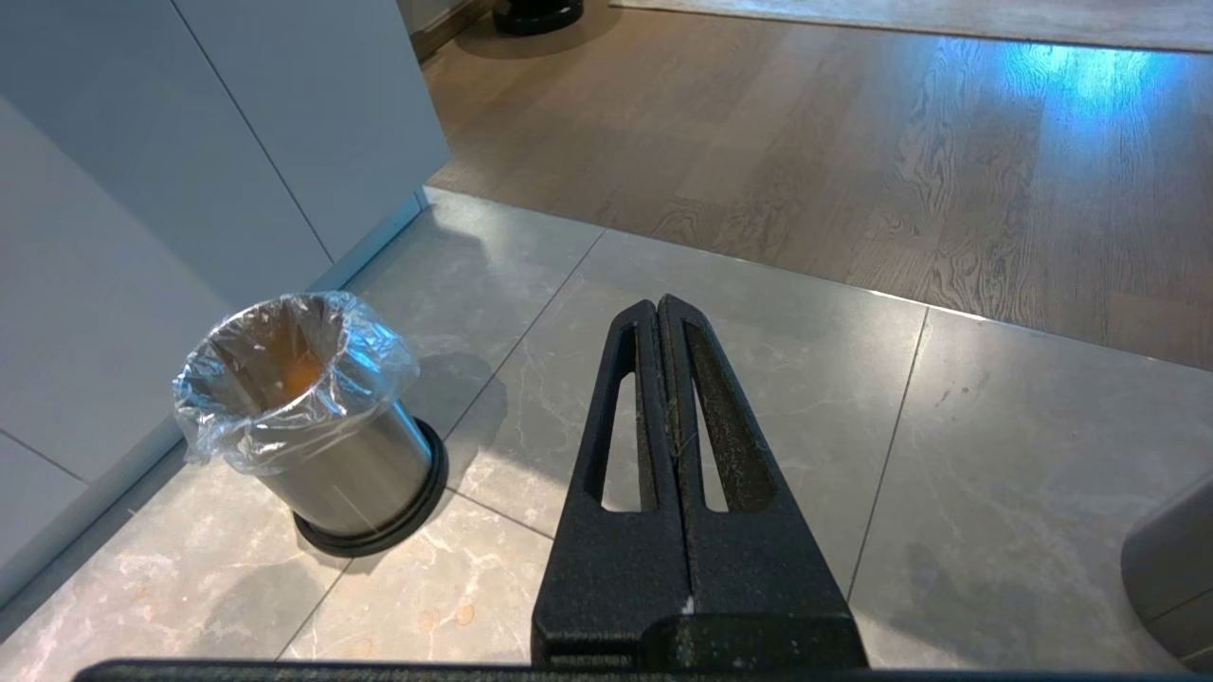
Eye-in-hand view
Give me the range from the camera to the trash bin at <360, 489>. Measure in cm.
About 74.7 cm from the camera.
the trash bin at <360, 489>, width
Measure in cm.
It's about 22.5 cm across.
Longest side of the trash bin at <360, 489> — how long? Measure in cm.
Roughly 35.0 cm.
